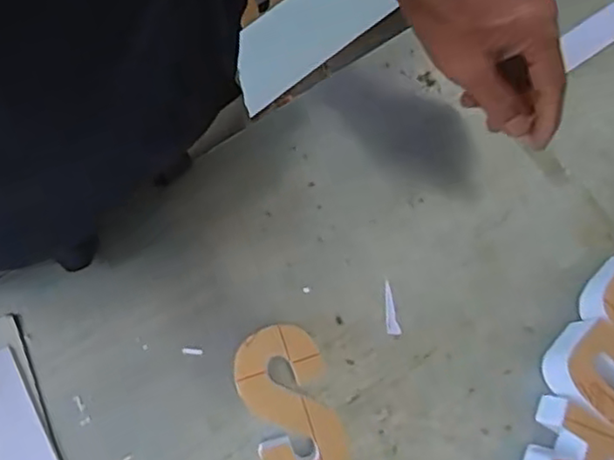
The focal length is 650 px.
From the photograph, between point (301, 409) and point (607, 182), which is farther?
point (607, 182)

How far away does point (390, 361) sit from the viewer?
50.1cm

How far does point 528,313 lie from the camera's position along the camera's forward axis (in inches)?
20.41

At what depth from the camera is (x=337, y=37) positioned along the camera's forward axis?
1.391 metres

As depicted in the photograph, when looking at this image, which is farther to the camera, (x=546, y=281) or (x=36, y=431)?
(x=546, y=281)

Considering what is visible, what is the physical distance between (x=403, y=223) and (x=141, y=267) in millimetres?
209

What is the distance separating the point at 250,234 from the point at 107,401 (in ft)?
0.547

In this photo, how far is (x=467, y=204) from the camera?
1.824 ft

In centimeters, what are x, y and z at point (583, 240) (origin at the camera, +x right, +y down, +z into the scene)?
(21.9, 0.8, 53.6)

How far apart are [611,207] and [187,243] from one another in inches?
13.45

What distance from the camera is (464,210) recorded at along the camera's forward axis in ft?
1.803

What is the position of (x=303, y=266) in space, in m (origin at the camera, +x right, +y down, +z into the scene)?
(-0.003, 0.028, 0.515)

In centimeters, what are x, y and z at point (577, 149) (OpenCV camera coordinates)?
(22.4, -6.7, 55.7)

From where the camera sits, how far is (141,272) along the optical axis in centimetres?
50.4

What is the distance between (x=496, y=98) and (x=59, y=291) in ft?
1.140

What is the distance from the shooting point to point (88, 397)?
0.478 meters

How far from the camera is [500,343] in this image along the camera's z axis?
51.3cm

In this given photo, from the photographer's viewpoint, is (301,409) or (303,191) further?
(303,191)

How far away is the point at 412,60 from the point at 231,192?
18.9cm

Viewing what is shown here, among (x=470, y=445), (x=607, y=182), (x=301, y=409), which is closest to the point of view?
(x=301, y=409)

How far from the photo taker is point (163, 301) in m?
0.501

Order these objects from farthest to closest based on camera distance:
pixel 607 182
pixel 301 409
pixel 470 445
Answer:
pixel 607 182
pixel 470 445
pixel 301 409

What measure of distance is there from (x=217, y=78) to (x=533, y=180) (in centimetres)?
28.3
